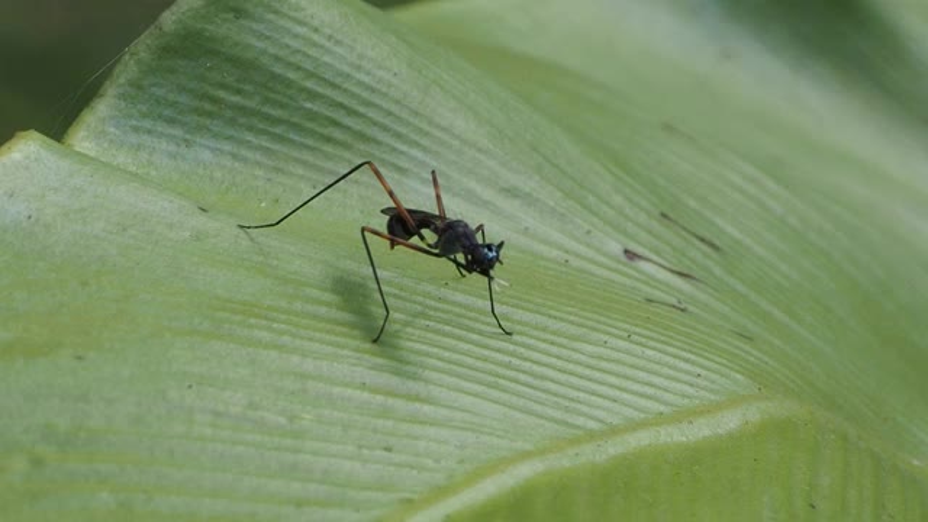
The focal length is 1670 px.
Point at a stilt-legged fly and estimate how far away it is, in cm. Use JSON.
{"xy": [411, 228], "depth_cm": 11.4}
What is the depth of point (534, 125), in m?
0.129
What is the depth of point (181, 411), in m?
0.091
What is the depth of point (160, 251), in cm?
10.0
